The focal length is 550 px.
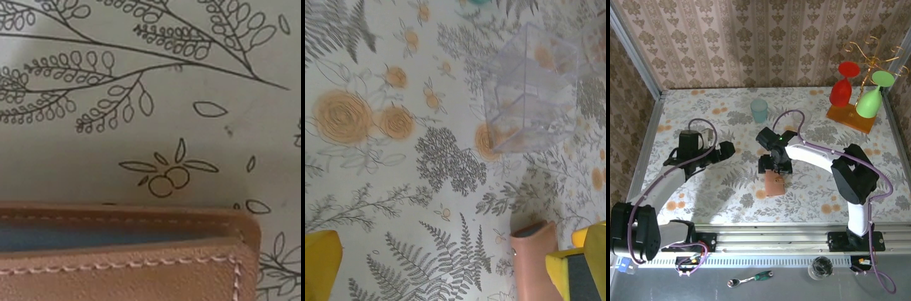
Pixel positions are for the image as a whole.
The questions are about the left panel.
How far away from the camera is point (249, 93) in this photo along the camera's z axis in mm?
114

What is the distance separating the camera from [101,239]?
0.357 feet

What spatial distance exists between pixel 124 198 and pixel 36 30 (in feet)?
0.13

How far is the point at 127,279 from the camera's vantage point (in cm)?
10.1

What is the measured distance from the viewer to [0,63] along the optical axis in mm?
111

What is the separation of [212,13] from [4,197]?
0.06 meters

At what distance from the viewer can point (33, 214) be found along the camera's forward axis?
11.2cm

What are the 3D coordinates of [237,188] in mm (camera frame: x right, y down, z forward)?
(18, 8, 120)

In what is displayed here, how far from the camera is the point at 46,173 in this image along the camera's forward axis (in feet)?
0.39

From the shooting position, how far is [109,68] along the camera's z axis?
11.2 cm

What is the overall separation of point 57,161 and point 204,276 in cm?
3.9

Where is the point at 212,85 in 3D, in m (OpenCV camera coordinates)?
(0.012, -0.013, 0.114)

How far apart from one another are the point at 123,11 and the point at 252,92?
30 millimetres

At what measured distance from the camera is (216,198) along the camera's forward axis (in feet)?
0.40

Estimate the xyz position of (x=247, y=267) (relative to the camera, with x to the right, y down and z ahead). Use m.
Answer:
(0.017, 0.021, 0.104)

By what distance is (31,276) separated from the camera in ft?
0.32

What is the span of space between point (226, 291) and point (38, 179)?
0.04 metres

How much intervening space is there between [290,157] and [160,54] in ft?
0.11
